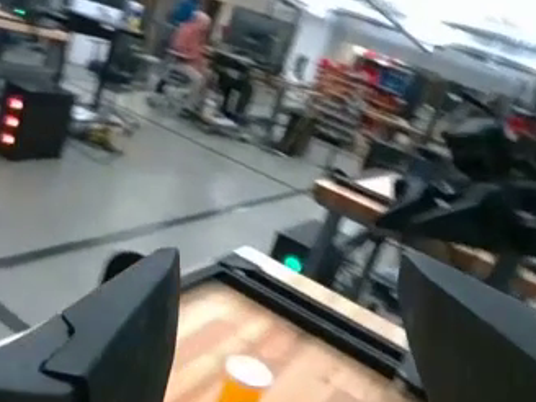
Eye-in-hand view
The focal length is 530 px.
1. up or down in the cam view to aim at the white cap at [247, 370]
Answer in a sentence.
In my own camera frame, to point at the white cap at [247, 370] I have to go down.
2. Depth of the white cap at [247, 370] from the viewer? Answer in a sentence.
From the lens, the white cap at [247, 370] is about 52.0 centimetres away.
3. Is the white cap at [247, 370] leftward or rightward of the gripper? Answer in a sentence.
Relative to the gripper, the white cap at [247, 370] is on the left.
